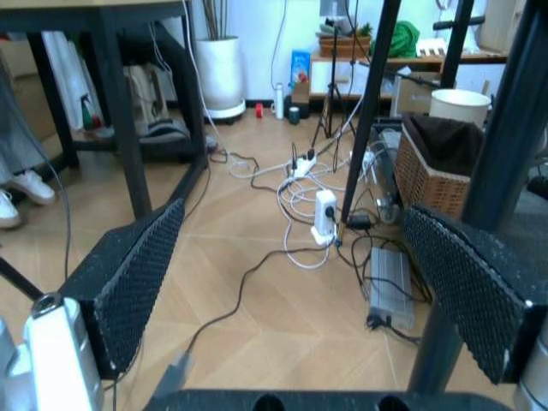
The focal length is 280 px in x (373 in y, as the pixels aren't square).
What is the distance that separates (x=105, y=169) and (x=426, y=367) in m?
1.933

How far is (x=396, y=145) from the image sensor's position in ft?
5.216

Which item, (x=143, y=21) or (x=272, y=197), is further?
(x=272, y=197)

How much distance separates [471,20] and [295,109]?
119.3cm

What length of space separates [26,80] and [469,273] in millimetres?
2844

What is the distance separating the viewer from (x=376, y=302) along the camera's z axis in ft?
3.018

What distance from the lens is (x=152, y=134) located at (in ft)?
5.266

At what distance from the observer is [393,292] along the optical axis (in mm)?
941

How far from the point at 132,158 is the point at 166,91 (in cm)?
190.7

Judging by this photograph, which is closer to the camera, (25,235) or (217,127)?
(25,235)

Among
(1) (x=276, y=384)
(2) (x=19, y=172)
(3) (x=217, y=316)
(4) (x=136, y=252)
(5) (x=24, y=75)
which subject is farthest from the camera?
(5) (x=24, y=75)

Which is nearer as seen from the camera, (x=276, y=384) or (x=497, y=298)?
(x=497, y=298)

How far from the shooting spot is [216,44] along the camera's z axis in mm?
2059

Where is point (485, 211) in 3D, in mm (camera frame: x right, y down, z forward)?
(242, 2, 314)

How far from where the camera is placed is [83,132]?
2246 millimetres

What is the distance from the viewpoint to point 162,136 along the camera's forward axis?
1618 mm

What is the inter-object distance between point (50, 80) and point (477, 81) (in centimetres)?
300.9

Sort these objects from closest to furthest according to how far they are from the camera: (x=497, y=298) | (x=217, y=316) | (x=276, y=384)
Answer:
1. (x=497, y=298)
2. (x=276, y=384)
3. (x=217, y=316)

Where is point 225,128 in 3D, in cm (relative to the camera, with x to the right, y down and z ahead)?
(-38.9, -49.0, 225.9)

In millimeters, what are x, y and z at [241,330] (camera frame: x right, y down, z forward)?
(-105, 301, 905)

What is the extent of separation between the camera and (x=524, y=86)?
0.267 m

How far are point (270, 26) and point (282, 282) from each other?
1921mm

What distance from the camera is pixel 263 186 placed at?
157.2 centimetres
